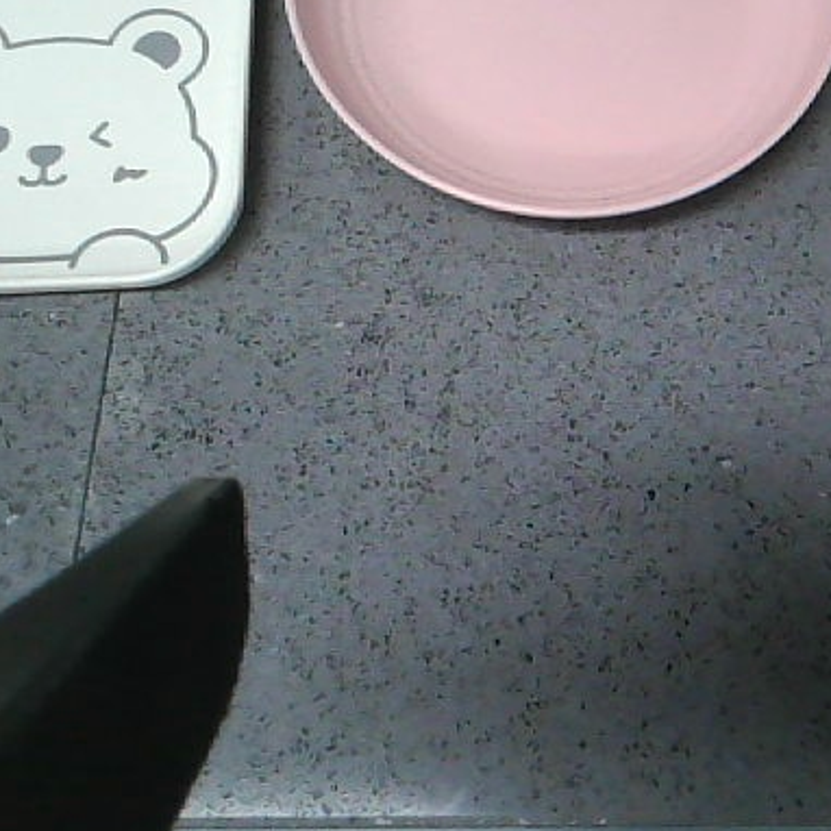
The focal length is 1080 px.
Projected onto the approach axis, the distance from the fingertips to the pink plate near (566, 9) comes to 30.8 cm.
